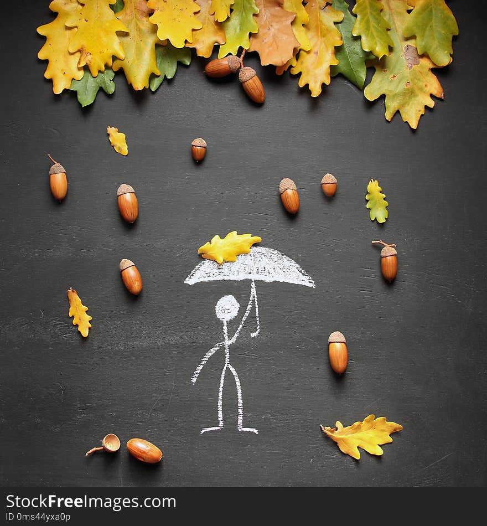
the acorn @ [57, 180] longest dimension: 3.7 centimeters
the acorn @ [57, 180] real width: 1.4 centimeters
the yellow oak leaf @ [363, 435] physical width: 2.6 centimeters
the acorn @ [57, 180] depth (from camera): 62.6 centimeters
